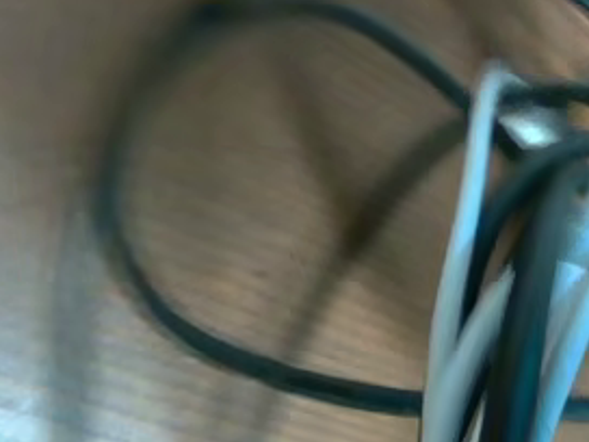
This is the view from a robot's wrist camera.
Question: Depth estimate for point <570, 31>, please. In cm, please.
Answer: about 24.2 centimetres

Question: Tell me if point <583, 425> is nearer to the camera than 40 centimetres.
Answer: yes

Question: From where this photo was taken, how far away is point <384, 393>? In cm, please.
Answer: about 22.2 centimetres

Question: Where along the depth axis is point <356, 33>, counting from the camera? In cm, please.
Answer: about 21.3 centimetres

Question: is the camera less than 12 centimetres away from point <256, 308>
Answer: no

